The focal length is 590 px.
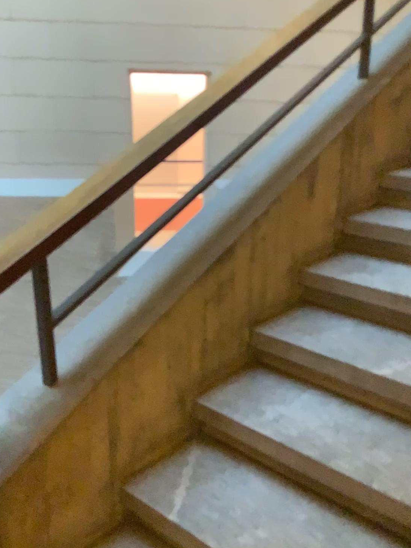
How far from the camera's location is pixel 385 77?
2.61 metres

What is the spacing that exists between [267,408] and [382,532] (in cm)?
50

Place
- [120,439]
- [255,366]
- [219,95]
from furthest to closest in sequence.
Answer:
[255,366] > [219,95] > [120,439]

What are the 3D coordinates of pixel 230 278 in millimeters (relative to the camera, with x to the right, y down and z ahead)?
(86, 15, 2031)

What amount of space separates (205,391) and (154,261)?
477 mm

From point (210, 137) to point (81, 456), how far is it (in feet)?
3.64

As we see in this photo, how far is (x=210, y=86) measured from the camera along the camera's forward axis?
1953mm

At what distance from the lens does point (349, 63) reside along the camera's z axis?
2.59 meters

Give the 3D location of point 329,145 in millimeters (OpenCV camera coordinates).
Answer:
(491, -509, 2327)

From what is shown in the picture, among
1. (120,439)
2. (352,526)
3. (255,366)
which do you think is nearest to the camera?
(352,526)

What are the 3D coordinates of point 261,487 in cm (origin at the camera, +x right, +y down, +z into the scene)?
(17, 64, 179)

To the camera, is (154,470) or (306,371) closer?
(154,470)

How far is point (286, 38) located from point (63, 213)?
1080 mm

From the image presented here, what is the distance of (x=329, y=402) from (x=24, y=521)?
1.00 m

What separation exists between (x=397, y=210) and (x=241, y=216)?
901 mm

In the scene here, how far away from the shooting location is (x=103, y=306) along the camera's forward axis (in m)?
1.88

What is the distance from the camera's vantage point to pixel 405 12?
114 inches

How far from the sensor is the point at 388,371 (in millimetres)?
1853

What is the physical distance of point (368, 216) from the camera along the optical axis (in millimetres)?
2568

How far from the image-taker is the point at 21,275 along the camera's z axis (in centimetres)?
173

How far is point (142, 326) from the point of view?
1.77 m

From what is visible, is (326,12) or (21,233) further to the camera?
(326,12)

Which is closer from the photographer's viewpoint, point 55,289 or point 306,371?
point 55,289
